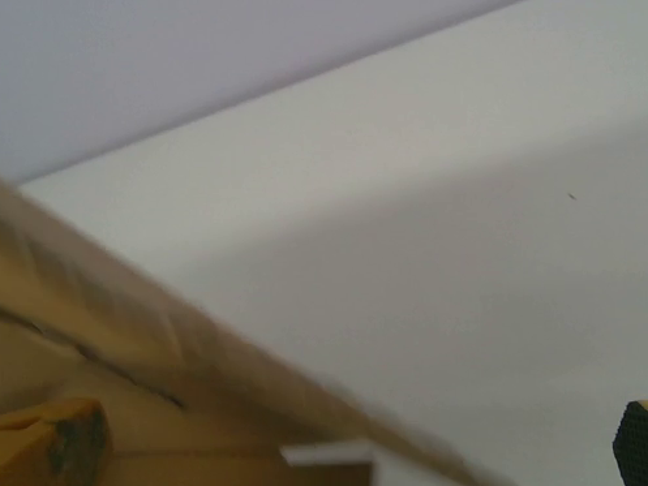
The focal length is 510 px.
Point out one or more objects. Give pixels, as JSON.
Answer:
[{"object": "paper box", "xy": [97, 292]}]

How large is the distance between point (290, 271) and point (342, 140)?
0.138 m

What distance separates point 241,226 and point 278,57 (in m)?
0.201

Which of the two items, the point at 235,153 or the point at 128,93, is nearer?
the point at 235,153

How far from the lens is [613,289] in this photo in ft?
0.862

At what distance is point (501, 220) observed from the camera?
1.059ft

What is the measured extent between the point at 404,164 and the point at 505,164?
0.080m

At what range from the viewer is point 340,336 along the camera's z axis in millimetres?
331

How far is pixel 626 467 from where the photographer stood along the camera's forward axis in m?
0.089

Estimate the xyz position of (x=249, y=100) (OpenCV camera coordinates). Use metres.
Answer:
(-0.083, -0.160, 0.580)

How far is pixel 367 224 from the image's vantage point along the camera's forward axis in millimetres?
379

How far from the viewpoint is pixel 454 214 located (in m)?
0.345

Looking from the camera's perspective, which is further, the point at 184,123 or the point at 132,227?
the point at 184,123

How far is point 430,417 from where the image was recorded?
0.271 metres

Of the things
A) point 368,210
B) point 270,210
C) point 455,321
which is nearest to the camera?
point 455,321

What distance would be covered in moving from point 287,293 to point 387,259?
0.261 feet

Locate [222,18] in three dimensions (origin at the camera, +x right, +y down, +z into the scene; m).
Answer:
(-0.100, -0.221, 0.505)

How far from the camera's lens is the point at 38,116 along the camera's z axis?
63.3cm
